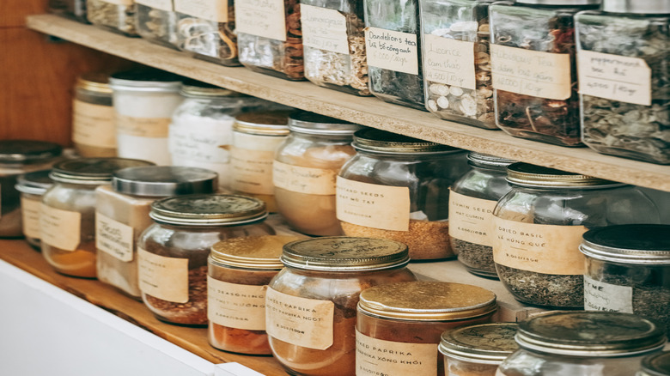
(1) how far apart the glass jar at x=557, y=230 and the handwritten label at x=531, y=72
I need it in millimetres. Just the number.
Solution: 119
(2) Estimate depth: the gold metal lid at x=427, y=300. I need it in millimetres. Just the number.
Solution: 1017
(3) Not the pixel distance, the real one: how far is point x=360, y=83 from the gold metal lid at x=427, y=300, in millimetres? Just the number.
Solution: 202
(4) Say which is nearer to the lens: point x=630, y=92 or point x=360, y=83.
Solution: point x=630, y=92
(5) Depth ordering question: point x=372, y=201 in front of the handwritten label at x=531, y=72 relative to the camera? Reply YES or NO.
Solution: NO
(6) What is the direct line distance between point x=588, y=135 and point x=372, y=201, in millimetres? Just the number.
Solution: 259
